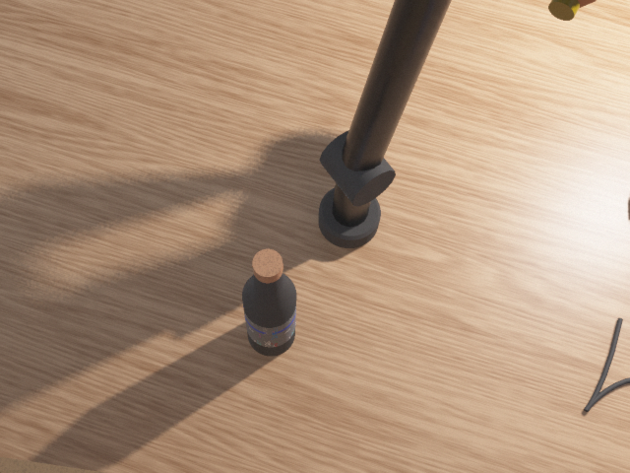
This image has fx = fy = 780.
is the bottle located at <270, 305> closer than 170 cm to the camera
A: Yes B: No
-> A
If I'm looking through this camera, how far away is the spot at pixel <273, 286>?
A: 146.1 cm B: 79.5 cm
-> B
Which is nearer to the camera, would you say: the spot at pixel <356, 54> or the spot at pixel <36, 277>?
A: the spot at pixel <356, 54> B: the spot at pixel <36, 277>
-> B
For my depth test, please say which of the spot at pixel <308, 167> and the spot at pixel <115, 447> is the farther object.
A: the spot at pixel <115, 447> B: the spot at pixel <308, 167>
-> B
